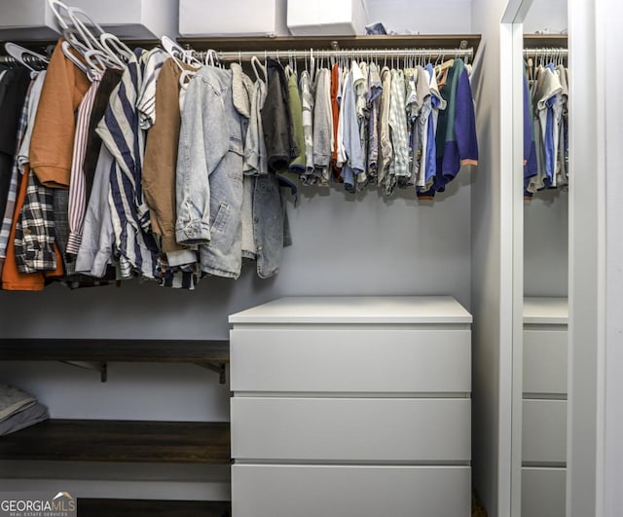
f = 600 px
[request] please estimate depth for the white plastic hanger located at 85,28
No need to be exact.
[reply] 7 feet.
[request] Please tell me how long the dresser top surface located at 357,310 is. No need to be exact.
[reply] 3 feet.
